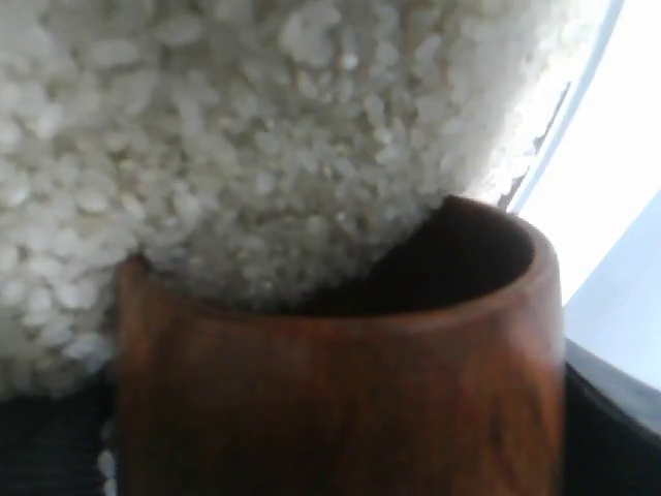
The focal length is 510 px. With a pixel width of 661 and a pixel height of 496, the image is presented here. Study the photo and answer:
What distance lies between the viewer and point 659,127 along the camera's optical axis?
341 mm

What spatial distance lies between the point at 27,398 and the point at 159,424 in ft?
0.08

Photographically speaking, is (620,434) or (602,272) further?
(602,272)

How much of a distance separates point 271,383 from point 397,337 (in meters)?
0.02

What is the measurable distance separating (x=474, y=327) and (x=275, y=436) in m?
0.03

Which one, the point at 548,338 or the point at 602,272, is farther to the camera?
the point at 602,272

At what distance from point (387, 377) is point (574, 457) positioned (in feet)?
0.14

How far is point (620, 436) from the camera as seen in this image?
0.244 feet

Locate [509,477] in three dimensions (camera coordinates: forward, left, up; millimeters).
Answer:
(73, -26, -35)

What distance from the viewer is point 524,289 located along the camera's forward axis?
0.248 feet

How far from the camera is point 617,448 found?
0.07m

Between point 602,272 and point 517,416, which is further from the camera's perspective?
point 602,272

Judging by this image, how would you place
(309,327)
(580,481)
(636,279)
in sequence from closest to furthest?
(309,327) → (580,481) → (636,279)

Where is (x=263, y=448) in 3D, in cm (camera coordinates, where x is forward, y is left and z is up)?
(6.5, 0.8, -2.8)

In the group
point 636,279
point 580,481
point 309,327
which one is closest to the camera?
point 309,327

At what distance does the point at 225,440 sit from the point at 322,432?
0.043ft

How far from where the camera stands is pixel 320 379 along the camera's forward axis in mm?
64

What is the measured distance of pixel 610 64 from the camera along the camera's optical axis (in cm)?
22.8

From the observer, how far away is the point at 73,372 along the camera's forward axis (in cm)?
8.2

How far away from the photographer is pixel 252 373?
6.5cm

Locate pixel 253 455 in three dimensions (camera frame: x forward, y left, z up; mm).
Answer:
(65, 10, -29)

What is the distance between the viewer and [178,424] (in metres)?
0.07
